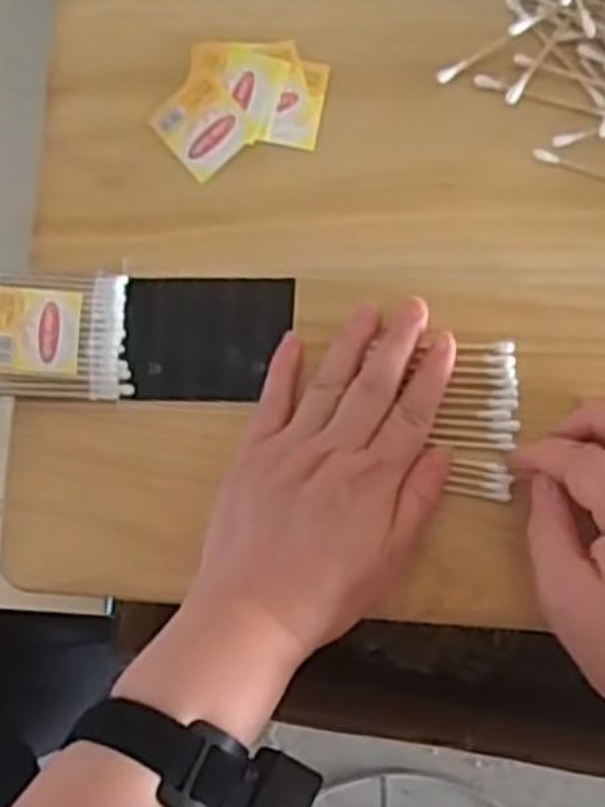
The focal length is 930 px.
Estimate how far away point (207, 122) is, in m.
0.46
